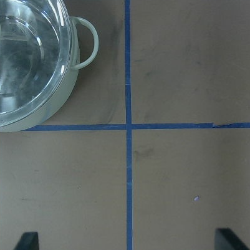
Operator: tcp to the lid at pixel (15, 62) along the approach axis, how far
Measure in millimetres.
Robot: ~293 mm
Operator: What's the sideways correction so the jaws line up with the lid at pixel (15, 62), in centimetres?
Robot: left by 14.7 cm
